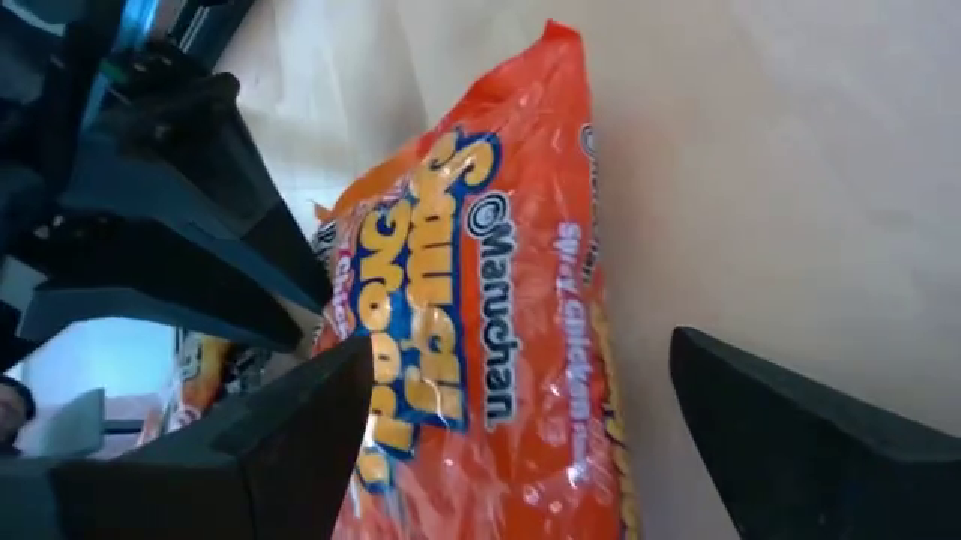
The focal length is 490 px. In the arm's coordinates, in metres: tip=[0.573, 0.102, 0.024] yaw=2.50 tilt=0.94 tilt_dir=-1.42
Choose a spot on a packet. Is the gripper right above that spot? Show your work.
Packet: pixel (481, 330)
Spot straight below the gripper: (528, 354)
Offset right in the image: about -0.002 m
Offset up in the image: about 0.004 m
Image right, in the arm's axes = (cos(yaw), sin(yaw)) = (cos(2.50), sin(2.50)) = (-0.801, 0.598)
Image up, in the arm's axes = (-sin(yaw), cos(yaw)) = (-0.598, -0.801)
Move = offset right * image right + offset up * image up = -0.002 * (-0.801, 0.598) + 0.004 * (-0.598, -0.801) = (-0.001, -0.004) m
Target = tip + move = (0.573, 0.102) + (-0.001, -0.004) = (0.572, 0.098) m
Distance to move = sqrt((-0.001)^2 + (-0.004)^2) = 0.004 m
Lined up (within 0.02 m)? 0.004 < 0.02, so yes
